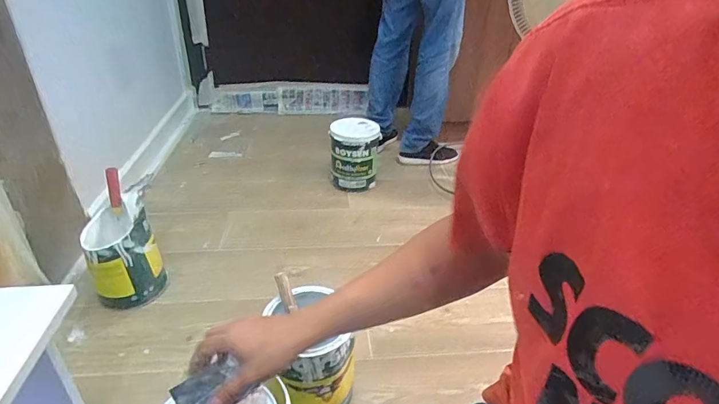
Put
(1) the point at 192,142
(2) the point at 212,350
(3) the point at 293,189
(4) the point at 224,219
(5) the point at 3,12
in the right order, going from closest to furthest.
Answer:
(2) the point at 212,350 → (5) the point at 3,12 → (4) the point at 224,219 → (3) the point at 293,189 → (1) the point at 192,142

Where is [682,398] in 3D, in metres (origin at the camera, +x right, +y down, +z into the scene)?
(0.146, 0.089, 0.196)

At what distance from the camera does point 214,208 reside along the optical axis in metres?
1.409

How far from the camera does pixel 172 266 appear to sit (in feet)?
3.757

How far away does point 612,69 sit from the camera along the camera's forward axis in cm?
21.6

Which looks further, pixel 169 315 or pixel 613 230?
pixel 169 315

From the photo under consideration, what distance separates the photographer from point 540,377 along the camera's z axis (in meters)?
0.280

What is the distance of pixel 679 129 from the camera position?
19.0 cm

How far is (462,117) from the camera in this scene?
1781 millimetres

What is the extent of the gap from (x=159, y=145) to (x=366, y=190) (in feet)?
2.861

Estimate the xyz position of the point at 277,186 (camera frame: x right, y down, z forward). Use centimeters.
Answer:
(-29.3, -5.4, 155.5)

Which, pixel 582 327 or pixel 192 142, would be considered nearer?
pixel 582 327

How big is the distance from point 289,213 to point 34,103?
0.711 meters

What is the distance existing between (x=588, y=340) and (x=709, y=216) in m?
0.088

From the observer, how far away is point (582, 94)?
22.7 cm

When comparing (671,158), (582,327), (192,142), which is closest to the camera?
(671,158)

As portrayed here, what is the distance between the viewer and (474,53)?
1.625 metres

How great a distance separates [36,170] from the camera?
1.008 metres

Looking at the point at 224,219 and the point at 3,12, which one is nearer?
the point at 3,12

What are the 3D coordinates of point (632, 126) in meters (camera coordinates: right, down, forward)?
(0.130, -0.036, 0.206)

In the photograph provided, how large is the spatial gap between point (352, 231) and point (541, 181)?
1.098 metres

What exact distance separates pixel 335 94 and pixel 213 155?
0.792 m

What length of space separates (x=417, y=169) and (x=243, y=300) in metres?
0.910
